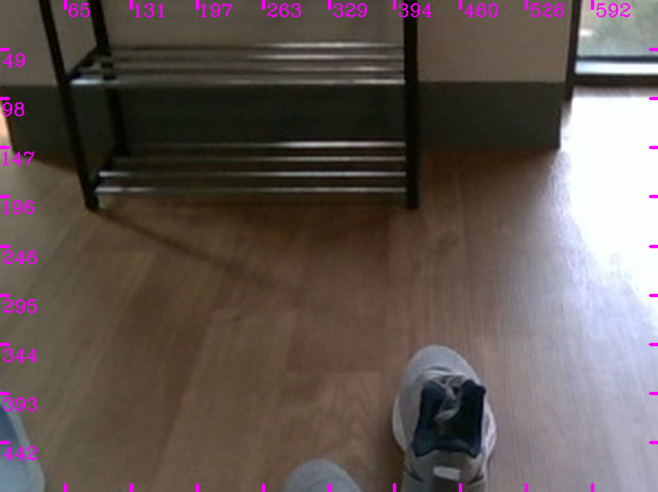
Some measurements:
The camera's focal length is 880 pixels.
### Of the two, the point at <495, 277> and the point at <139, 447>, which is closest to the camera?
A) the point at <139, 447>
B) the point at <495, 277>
A) the point at <139, 447>

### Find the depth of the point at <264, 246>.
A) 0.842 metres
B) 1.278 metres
B) 1.278 metres

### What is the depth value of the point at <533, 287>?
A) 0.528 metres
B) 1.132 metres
B) 1.132 metres

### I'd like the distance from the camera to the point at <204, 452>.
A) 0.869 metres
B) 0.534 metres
A) 0.869 metres

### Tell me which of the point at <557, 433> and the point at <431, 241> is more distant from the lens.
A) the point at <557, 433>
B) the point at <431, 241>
B) the point at <431, 241>

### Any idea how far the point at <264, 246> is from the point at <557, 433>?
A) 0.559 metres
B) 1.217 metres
A) 0.559 metres

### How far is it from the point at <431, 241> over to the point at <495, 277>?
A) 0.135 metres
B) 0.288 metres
A) 0.135 metres

